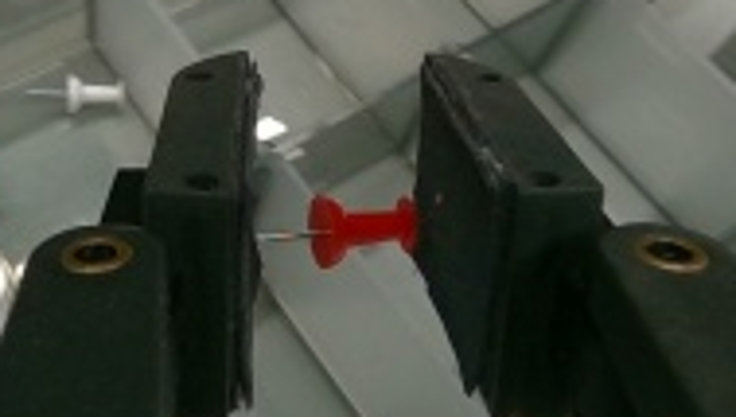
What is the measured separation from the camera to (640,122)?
0.21 m

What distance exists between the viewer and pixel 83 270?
0.221 feet

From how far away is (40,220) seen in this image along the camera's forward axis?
6.90 inches

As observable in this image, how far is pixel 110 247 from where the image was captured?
70mm

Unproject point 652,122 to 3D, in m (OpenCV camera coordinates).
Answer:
(0.067, -0.021, 0.207)

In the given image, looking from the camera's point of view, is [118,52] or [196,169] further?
[118,52]

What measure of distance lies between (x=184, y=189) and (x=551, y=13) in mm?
134

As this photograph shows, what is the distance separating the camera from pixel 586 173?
0.08 metres

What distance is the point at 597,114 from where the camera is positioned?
219 millimetres

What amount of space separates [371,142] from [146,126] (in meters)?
0.05

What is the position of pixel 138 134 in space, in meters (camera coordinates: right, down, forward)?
(-0.053, -0.017, 0.190)

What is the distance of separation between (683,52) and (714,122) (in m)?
0.02

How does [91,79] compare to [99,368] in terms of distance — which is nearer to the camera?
[99,368]

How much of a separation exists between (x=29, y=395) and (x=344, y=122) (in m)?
0.11

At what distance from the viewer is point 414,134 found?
0.667 feet

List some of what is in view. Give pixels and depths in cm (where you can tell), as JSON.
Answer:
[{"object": "red pin", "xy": [356, 227]}, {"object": "white pin", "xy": [87, 95], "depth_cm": 18.7}]

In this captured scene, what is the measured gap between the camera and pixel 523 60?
0.21m

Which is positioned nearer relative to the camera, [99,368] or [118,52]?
[99,368]
